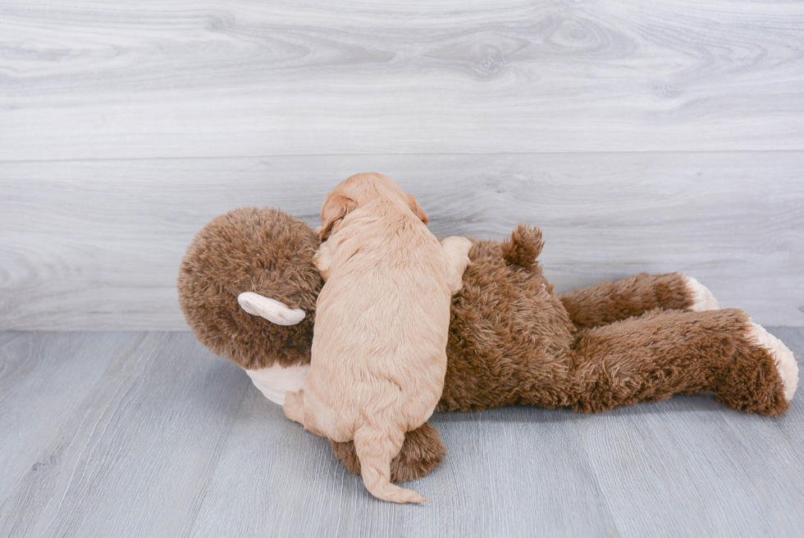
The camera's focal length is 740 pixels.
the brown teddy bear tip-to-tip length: 58.4 centimeters
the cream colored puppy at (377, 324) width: 11.1 centimeters
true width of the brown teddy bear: 22.9 centimeters
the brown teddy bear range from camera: 69.6 centimeters
